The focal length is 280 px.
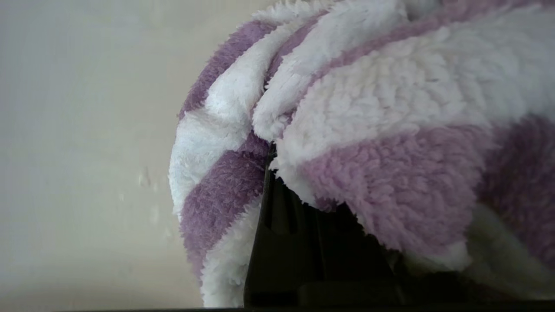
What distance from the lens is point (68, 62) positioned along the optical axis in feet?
0.465

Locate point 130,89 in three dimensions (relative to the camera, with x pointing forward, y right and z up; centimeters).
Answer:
(14.9, -8.0, 3.7)

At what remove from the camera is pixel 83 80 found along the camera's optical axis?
0.146m

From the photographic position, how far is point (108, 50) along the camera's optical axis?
144 millimetres

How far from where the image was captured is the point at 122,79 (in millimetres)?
147

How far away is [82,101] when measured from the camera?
0.492ft

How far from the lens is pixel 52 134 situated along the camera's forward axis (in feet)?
0.501

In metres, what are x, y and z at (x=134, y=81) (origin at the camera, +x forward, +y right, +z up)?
(0.148, -0.077, 0.041)

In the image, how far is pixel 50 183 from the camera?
158mm

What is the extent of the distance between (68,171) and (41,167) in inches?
0.53

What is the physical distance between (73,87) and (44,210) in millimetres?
75

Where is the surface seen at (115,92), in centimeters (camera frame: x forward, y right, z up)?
(14.9, -8.8, 3.5)

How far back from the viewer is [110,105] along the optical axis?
0.152 metres

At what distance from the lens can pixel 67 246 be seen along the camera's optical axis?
0.562ft
